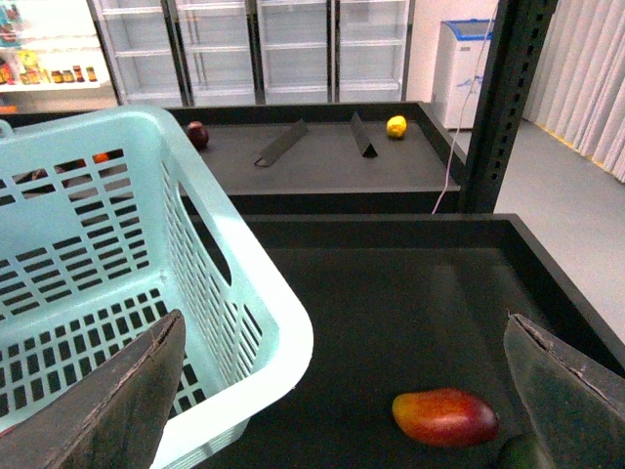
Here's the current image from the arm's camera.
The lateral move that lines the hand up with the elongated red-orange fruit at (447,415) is 15.2 cm to the right.
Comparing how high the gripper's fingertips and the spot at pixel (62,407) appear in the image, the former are higher.
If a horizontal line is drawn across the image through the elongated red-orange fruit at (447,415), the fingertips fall above it.
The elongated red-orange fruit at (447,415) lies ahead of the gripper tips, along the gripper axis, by 21.8 cm.
